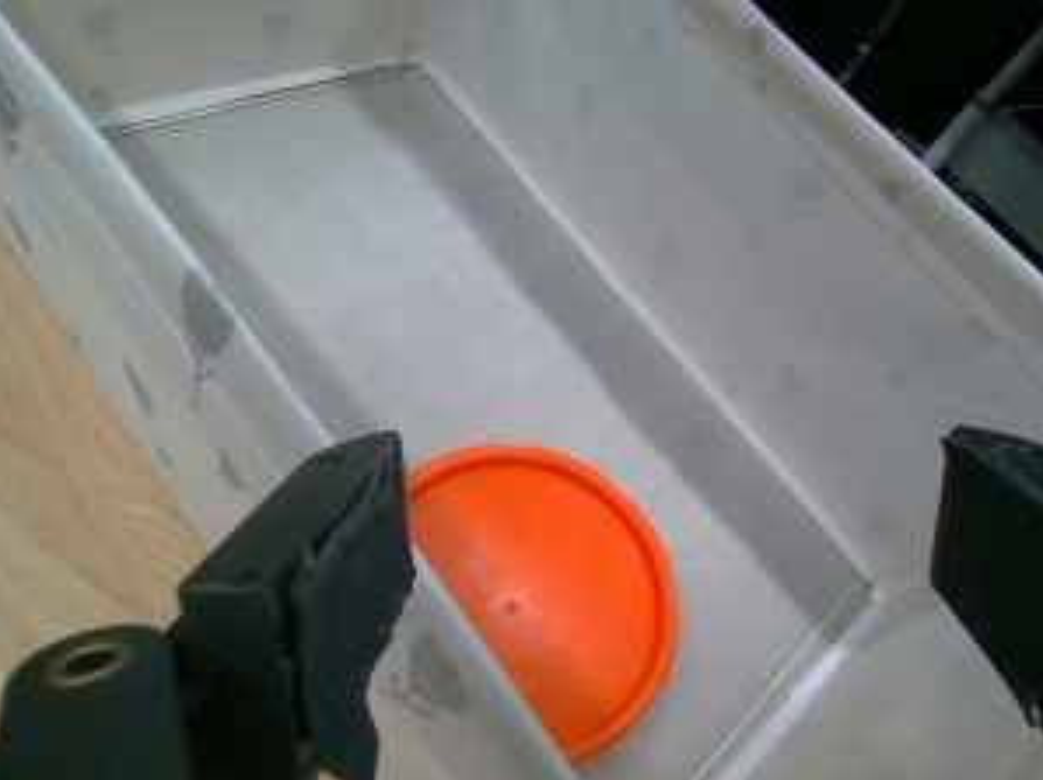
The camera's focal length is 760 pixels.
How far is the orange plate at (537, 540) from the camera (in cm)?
32.6
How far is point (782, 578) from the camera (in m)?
0.411
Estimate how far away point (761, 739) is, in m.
0.362
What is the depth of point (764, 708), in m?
0.371
